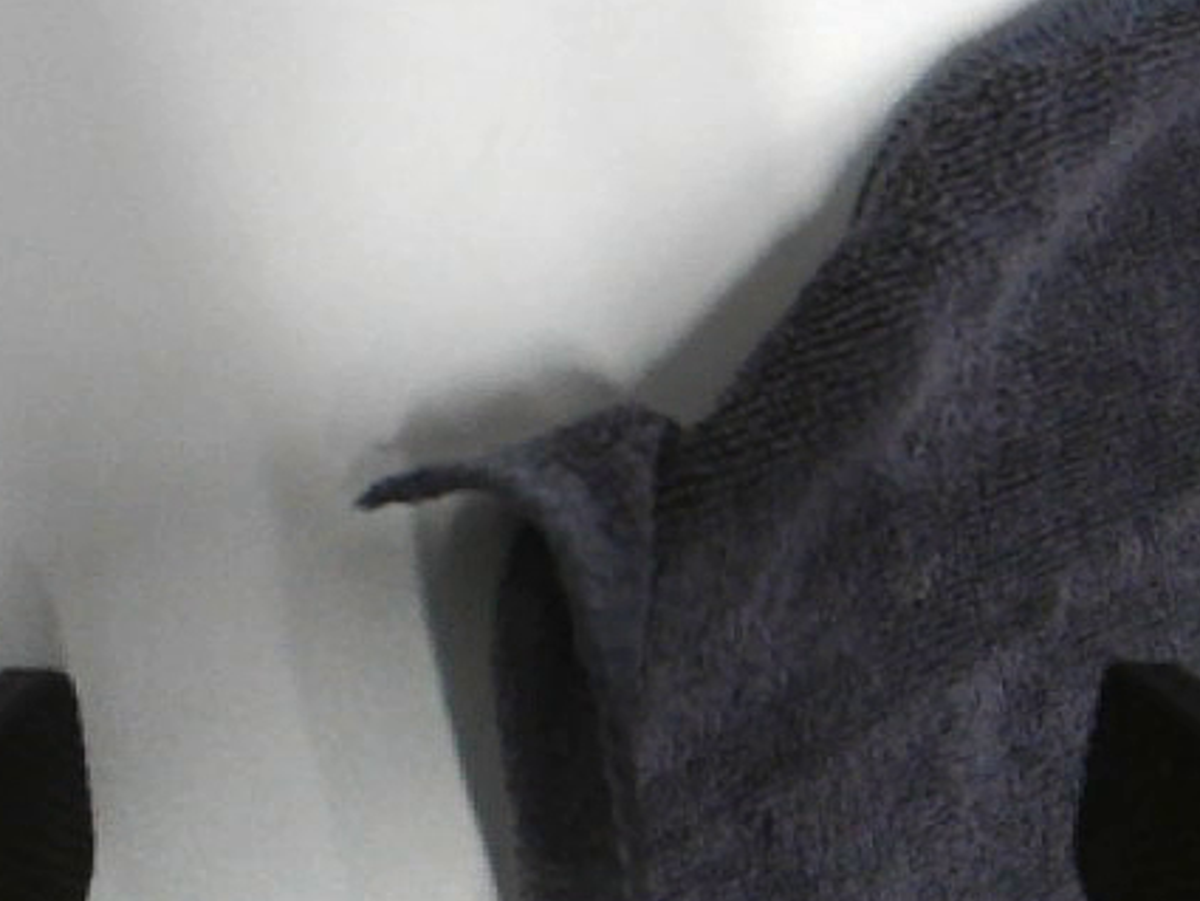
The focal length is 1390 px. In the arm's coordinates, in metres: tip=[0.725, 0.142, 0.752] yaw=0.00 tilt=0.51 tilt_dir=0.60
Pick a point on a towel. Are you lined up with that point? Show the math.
Towel: at (594, 521)
Going straight down, the gripper lands at: (481, 692)
Error right in the picture ≈ 0.006 m
Error up in the picture ≈ 0.020 m
Picture right, in the arm's axes = (cos(yaw), sin(yaw)) = (cos(0.00), sin(0.00)) = (1.000, 0.000)
Picture up, in the arm's axes = (-sin(yaw), cos(yaw)) = (0.000, 1.000)
Move = error right * picture right + error up * picture up = 0.006 * (1.000, 0.000) + 0.020 * (0.000, 1.000) = (0.006, 0.020) m
Target = tip + move = (0.725, 0.142) + (0.006, 0.020) = (0.731, 0.162) m
Distance to move = sqrt(0.006^2 + 0.020^2) = 0.021 m
Lined up (within 0.02 m)? 0.021 >= 0.02, so no
